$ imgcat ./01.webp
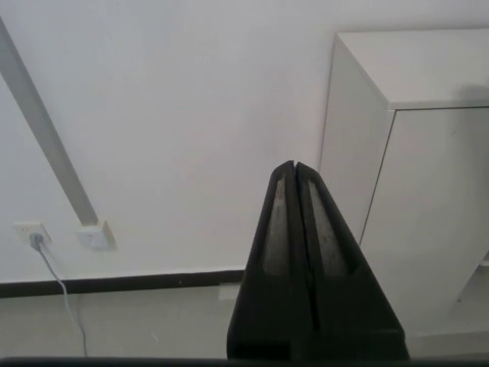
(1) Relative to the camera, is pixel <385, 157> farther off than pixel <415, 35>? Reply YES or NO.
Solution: NO.
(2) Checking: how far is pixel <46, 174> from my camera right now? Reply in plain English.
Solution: The range from the camera to pixel <46, 174> is 87.2cm.
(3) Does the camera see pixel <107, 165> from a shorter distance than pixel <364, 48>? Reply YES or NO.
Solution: NO.
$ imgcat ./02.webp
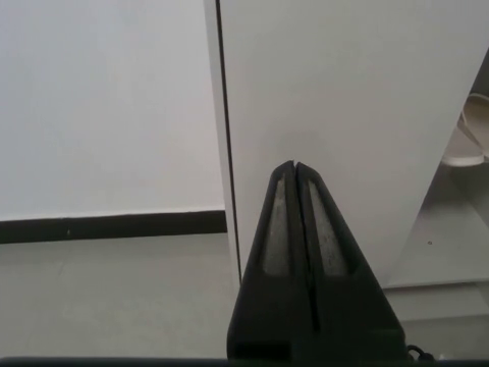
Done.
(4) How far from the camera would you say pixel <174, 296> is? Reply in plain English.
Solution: Relative to the camera, pixel <174, 296> sits at a depth of 77.3cm.
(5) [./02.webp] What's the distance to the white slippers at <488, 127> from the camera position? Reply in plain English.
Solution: The white slippers at <488, 127> has a depth from the camera of 53.8cm.
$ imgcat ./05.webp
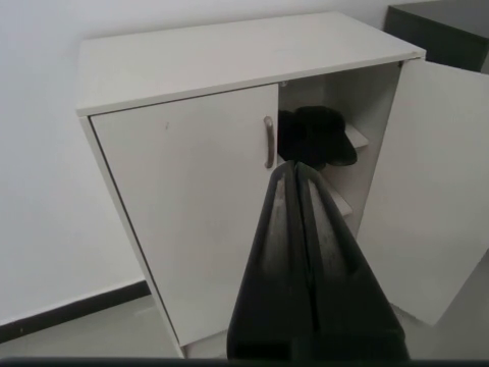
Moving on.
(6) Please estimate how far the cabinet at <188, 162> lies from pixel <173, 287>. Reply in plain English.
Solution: The cabinet at <188, 162> and pixel <173, 287> sit about 31.0cm from each other.
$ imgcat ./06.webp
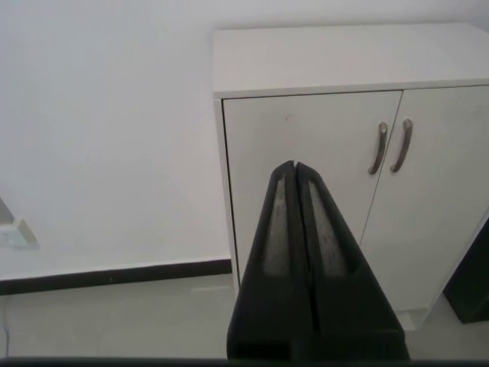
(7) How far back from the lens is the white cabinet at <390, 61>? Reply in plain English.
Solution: Looking through the camera, the white cabinet at <390, 61> is about 54.2cm away.
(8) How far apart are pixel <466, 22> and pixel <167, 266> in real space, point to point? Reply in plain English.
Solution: The distance of pixel <466, 22> from pixel <167, 266> is about 111.0cm.
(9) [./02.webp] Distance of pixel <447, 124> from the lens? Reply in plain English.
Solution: Pixel <447, 124> lies at roughly 37.1cm from the camera.
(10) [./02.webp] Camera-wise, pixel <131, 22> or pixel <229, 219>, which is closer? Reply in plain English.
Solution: Of pixel <131, 22> and pixel <229, 219>, the shallower in depth is pixel <229, 219>.
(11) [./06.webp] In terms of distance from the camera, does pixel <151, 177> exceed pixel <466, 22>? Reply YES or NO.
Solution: YES.
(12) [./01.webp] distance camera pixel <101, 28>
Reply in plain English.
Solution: In camera coordinates, pixel <101, 28> has a depth of 65.5cm.
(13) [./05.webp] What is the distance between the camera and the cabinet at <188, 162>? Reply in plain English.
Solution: Looking through the camera, the cabinet at <188, 162> is about 53.0cm away.
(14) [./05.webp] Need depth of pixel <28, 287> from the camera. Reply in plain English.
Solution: The camera is separated from pixel <28, 287> by 99.8cm.
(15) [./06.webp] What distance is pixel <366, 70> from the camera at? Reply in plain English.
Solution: Pixel <366, 70> lies at roughly 51.2cm from the camera.
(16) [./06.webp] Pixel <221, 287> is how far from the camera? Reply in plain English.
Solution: The z-distance from the camera to pixel <221, 287> is 118.6cm.
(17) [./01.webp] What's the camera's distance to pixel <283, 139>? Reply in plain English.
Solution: Pixel <283, 139> has a depth from the camera of 81.0cm.
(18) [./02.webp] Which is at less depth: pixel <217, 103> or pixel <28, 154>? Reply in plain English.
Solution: Of pixel <217, 103> and pixel <28, 154>, nearest the camera position is pixel <217, 103>.
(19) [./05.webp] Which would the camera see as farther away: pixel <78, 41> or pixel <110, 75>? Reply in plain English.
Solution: Of pixel <78, 41> and pixel <110, 75>, the camera is farther from pixel <78, 41>.
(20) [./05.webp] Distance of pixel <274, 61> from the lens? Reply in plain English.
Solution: The depth of pixel <274, 61> is 53.4cm.
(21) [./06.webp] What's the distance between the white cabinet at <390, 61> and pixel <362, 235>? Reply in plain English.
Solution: Taking depth into account, the white cabinet at <390, 61> and pixel <362, 235> are 35.2cm apart.
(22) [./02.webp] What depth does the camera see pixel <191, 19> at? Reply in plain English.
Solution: The distance from the camera to pixel <191, 19> is 58.6cm.
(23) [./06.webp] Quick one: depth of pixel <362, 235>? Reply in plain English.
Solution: The range from the camera to pixel <362, 235> is 70.0cm.
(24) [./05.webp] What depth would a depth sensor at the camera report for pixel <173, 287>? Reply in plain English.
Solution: Pixel <173, 287> is at a depth of 70.5cm.
